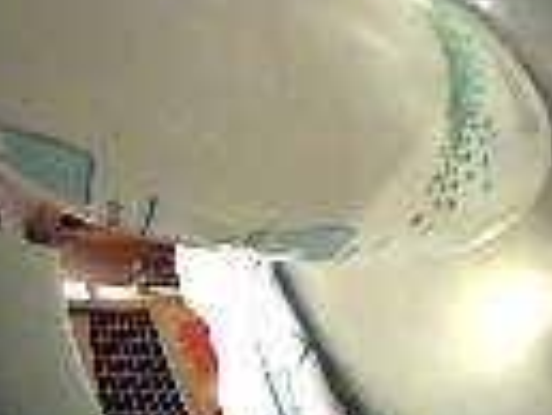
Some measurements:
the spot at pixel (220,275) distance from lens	350 millimeters.
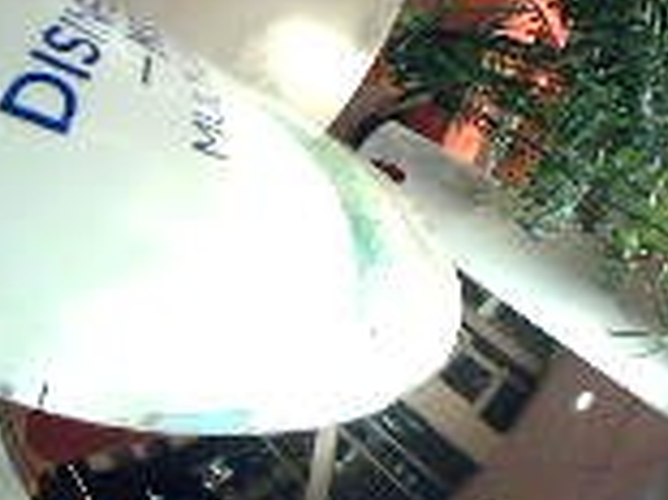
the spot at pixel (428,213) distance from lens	1546 millimeters.
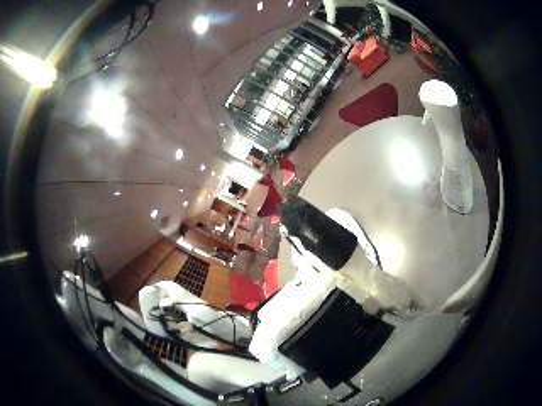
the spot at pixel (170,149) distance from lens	2329 millimeters.
